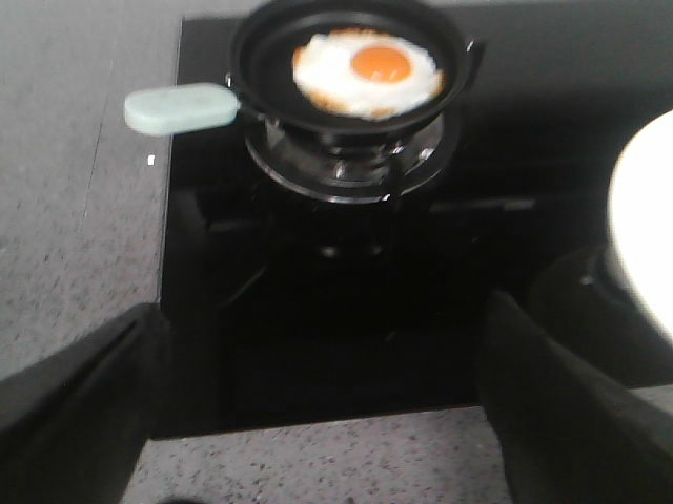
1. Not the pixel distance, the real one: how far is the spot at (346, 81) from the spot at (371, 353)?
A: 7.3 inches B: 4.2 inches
A
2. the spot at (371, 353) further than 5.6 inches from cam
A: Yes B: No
A
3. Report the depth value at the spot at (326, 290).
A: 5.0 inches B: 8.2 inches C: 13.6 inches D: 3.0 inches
C
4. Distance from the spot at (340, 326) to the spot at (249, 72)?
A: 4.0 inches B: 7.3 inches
B
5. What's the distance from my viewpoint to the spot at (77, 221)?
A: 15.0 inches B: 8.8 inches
A
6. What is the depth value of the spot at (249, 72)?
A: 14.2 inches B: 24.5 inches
A
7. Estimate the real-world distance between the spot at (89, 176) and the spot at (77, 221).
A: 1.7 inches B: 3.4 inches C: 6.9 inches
A
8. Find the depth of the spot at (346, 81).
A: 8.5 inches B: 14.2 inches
B
